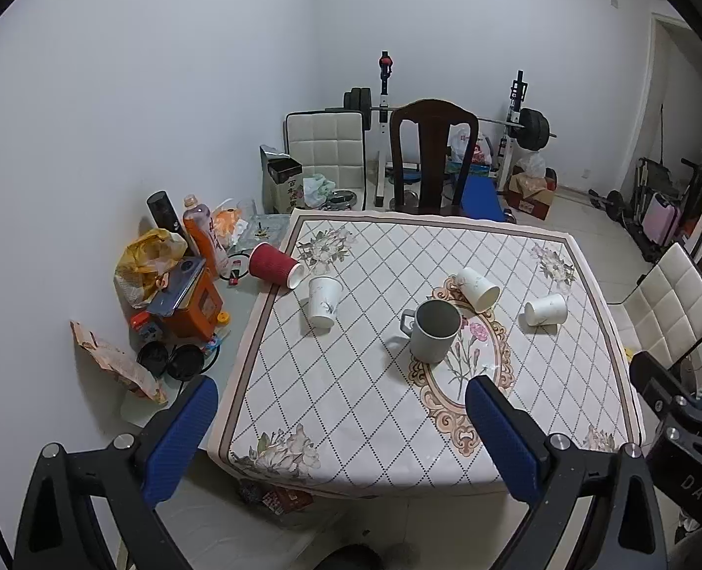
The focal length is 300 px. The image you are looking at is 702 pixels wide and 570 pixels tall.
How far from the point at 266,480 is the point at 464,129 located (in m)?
2.383

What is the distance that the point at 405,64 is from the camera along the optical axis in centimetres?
182.8

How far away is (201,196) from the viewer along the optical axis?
0.804m

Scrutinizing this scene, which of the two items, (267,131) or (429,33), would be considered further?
(429,33)

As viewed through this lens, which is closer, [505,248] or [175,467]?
[175,467]

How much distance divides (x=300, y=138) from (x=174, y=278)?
3.782ft

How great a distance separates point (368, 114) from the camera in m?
1.884

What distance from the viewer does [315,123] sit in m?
1.378

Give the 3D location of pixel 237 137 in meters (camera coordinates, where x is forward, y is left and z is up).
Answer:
(0.956, 0.409, 0.541)

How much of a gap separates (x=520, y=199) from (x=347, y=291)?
2.065 meters

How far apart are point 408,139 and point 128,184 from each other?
2.279 meters

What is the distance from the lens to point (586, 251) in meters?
1.832

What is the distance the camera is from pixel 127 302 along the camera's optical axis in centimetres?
54.1

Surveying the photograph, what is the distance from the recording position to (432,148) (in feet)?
4.199

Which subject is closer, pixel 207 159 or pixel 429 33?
pixel 207 159

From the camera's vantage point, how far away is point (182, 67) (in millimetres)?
562

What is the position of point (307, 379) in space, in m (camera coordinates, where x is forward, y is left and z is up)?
(0.543, 0.081, -0.176)

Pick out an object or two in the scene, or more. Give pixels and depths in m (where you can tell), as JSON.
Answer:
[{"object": "red paper cup", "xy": [274, 265], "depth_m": 0.657}, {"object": "orange box", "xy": [191, 307], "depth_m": 0.532}, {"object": "grey mug", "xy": [434, 331]}, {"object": "yellow bag", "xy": [149, 259], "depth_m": 0.545}, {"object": "white cup", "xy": [323, 299], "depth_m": 0.597}, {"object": "table", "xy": [346, 427], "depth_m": 0.479}]
